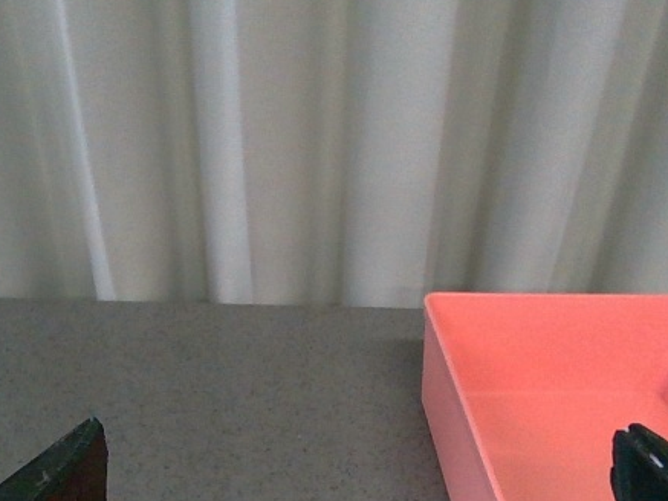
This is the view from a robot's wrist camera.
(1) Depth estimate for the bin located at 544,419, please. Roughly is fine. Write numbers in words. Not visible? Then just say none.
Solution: Fifty-four centimetres.
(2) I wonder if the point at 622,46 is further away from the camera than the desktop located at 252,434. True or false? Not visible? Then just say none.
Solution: True.
